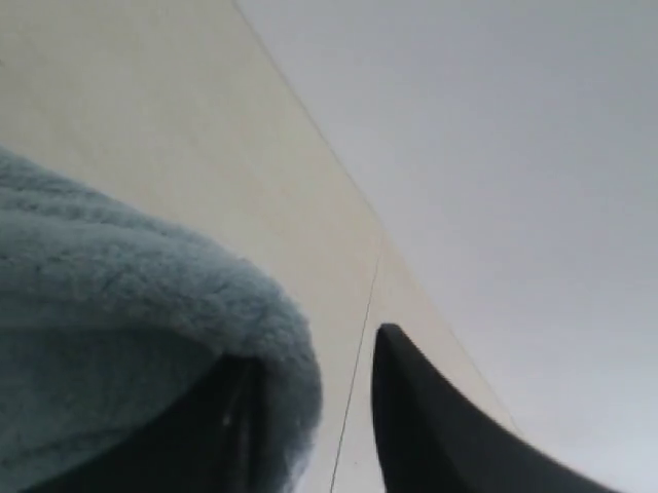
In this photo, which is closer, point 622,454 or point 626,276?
point 626,276

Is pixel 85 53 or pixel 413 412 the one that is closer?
pixel 413 412

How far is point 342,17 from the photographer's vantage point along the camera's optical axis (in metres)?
0.478

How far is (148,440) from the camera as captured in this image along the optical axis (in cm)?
7.0

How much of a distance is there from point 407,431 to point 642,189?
577 millimetres

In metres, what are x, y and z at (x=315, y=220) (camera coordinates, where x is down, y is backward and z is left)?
(-0.007, -0.578, 0.014)

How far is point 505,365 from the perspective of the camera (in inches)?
36.20

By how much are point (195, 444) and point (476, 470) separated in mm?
37

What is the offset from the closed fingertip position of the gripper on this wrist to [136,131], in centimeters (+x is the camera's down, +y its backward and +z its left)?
(-10.3, -26.6, 14.4)

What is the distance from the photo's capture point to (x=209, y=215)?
437mm

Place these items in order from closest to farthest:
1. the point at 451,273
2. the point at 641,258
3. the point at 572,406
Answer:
1. the point at 641,258
2. the point at 451,273
3. the point at 572,406

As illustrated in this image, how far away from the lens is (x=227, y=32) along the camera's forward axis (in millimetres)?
497

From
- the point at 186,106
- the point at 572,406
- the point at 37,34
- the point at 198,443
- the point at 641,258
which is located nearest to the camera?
the point at 198,443

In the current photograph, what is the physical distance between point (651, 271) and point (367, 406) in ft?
1.301

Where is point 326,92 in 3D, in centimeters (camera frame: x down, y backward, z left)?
(-14.6, -55.3, 0.1)

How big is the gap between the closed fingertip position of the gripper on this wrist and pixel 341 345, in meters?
0.475

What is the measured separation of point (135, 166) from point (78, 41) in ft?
0.304

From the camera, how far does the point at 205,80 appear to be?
18.11 inches

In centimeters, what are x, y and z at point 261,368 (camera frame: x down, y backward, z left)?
(2.7, -9.8, 1.3)

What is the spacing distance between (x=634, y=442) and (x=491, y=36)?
3.037 ft

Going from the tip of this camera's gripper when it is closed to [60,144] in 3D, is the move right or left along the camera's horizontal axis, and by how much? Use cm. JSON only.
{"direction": "left", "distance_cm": 17.4}

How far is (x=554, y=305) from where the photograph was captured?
753 mm

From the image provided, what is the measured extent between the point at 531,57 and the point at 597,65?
0.059 metres

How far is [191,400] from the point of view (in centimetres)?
8.2

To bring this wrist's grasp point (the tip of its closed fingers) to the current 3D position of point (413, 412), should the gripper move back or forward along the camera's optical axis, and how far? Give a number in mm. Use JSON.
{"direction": "back", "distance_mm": 37}

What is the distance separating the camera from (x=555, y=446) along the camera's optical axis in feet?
3.683
